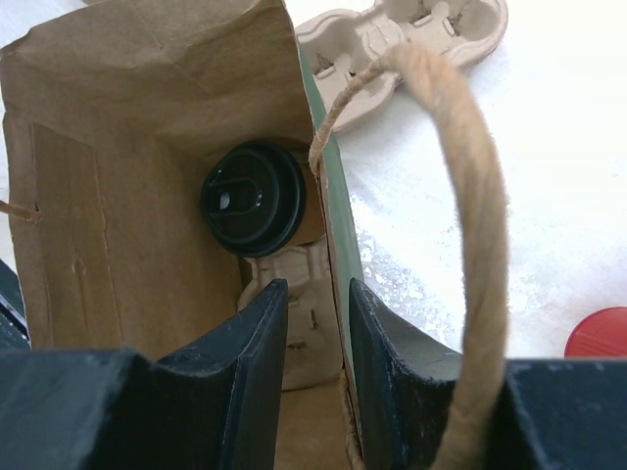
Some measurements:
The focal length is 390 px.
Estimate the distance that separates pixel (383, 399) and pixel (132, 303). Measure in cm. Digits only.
17.0
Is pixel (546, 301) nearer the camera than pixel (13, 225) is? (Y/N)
N.
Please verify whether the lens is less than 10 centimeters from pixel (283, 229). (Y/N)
N.
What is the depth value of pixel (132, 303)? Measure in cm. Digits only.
20.0
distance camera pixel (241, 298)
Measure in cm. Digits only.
34.3
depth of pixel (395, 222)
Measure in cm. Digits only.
39.2
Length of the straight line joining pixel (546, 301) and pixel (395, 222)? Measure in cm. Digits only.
16.5
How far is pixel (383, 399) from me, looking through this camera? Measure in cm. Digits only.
7.0
